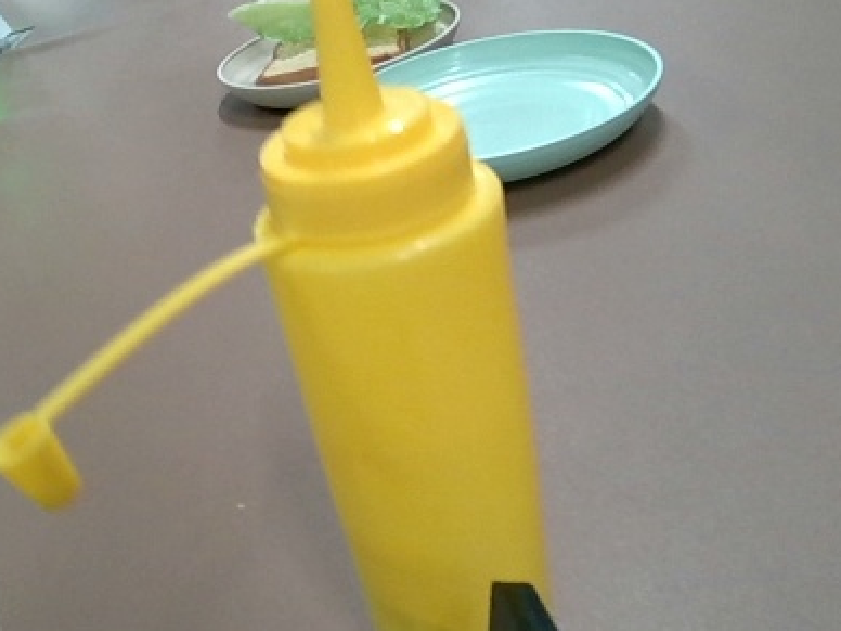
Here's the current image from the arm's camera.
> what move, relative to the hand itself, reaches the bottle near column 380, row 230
I'd say 2.3cm to the right, 7.2cm up and 1.5cm back.
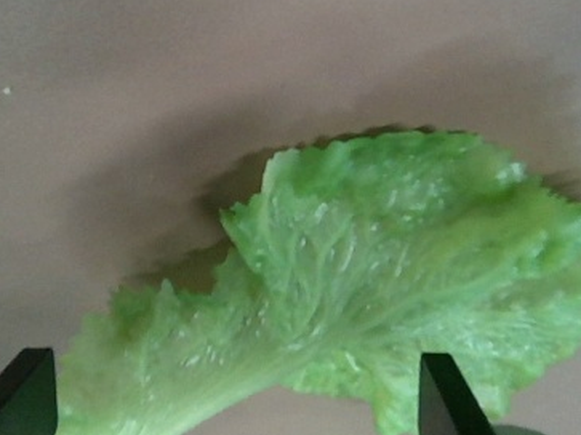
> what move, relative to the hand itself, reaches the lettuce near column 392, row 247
I'd say 3.8cm to the right, 3.4cm up and 0.5cm back.
